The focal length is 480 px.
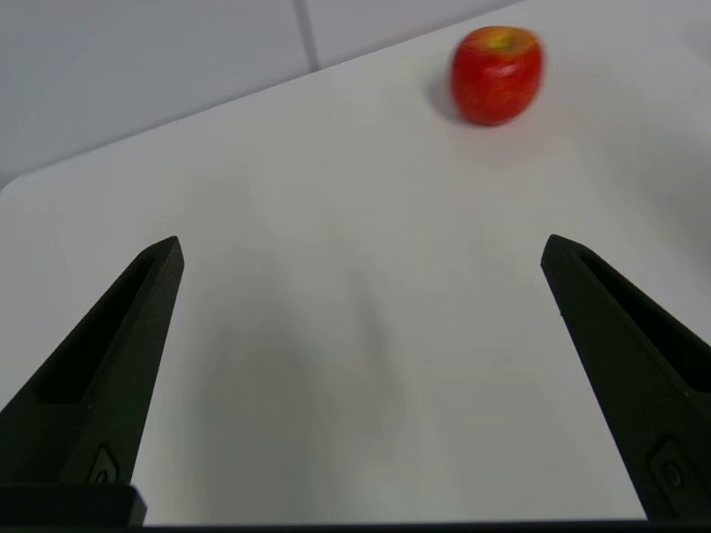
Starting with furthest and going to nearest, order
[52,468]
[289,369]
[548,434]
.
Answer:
[289,369], [548,434], [52,468]

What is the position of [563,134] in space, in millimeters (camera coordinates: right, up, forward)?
(181, 115, 425)

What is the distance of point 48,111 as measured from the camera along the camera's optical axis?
1.536ft

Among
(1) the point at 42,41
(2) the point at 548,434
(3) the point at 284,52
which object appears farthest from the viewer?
(3) the point at 284,52

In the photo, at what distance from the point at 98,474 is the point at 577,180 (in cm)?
40.2

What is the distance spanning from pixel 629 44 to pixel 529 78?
164 millimetres

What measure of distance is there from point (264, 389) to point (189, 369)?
6.1cm

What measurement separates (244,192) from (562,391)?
30.9 cm

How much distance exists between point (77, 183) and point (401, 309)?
0.370 meters

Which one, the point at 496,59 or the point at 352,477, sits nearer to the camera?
the point at 352,477

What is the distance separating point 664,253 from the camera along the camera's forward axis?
343 millimetres

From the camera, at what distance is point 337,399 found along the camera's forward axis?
313 millimetres

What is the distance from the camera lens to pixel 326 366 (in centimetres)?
32.8

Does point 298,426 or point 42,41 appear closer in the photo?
point 298,426

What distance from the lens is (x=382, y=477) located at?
0.282 meters

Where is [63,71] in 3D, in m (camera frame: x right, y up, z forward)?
(-0.283, 0.189, 0.447)

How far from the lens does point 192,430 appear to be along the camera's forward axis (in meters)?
0.314

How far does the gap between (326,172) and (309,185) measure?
21 mm

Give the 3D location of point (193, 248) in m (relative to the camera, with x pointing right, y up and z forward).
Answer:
(-0.141, 0.016, 0.410)

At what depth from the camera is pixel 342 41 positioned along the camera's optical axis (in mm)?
531

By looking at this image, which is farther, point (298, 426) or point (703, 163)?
point (703, 163)

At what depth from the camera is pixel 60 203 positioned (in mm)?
470

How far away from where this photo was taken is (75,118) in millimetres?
484
